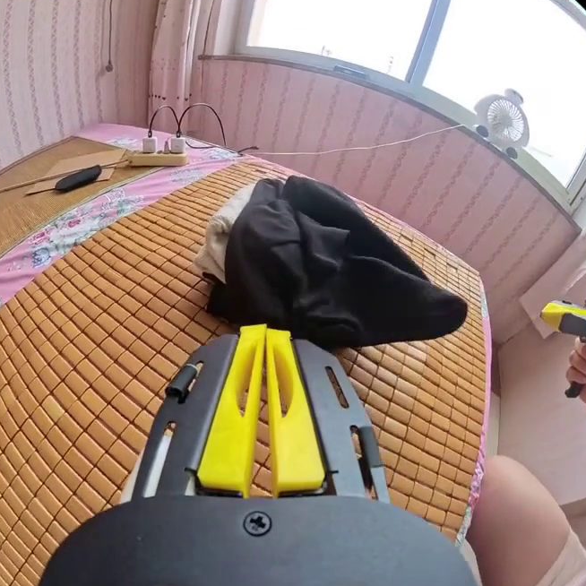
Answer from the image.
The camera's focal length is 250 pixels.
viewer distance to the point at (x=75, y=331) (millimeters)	316
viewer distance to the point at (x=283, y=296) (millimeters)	360
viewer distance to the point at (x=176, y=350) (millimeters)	349
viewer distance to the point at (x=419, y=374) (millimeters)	428
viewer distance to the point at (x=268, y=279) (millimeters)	361
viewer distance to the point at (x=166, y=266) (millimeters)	454
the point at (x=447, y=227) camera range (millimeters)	1285
